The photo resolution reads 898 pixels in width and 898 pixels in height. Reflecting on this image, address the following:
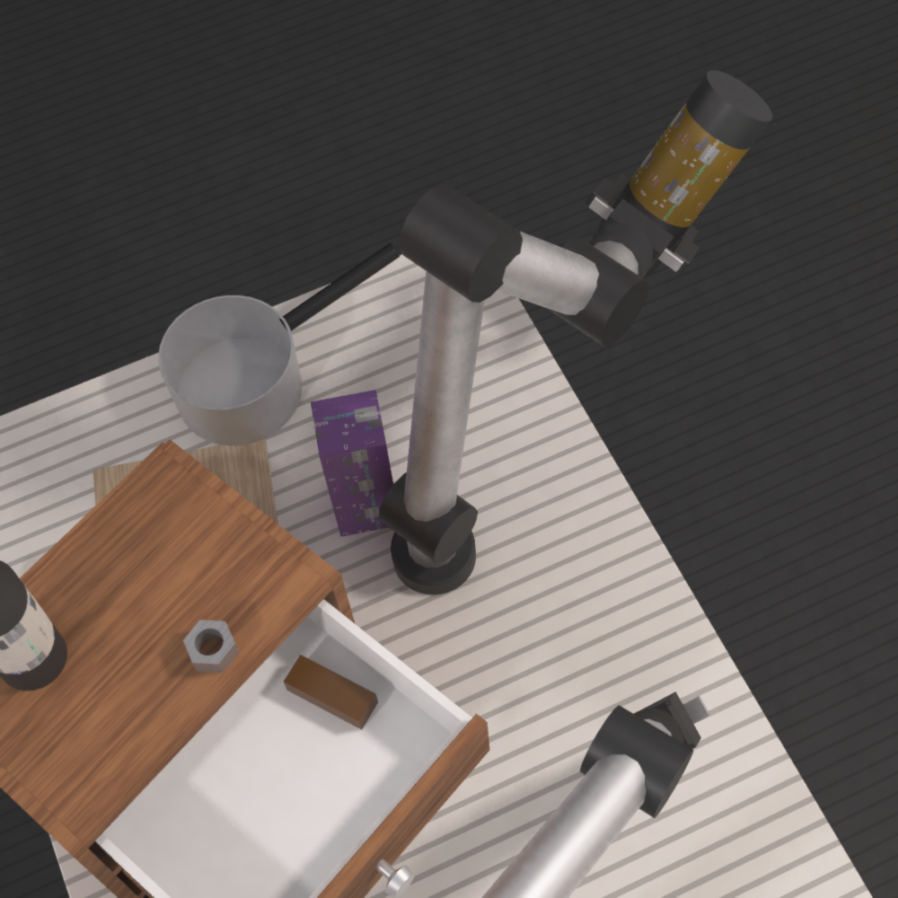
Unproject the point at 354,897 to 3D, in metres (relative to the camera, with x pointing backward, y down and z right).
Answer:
(-1.242, 0.369, -0.078)

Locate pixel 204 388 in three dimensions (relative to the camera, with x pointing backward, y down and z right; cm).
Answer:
(-197.3, -7.9, -31.9)

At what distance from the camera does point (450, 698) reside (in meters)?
1.756

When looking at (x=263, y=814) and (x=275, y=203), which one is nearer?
(x=263, y=814)

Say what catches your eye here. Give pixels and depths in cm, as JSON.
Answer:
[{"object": "box", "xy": [353, 459], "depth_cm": 170.2}, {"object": "block", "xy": [330, 691], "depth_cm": 133.4}]

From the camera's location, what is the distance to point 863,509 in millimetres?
2783

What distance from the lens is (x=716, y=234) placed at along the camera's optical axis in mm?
3101

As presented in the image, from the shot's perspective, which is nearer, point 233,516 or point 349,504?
point 233,516

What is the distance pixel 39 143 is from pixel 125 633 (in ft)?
7.443

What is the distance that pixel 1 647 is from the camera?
1193 mm

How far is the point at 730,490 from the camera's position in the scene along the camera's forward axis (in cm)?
281.6

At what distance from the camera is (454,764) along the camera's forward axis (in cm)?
125.5

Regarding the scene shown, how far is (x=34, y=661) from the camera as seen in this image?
123.8 cm

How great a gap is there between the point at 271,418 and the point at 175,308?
4.097ft

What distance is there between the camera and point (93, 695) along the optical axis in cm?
127.4

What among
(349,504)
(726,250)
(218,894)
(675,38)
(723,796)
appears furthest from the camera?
(675,38)

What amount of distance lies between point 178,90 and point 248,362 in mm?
1580

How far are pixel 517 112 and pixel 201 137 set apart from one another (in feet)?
2.268
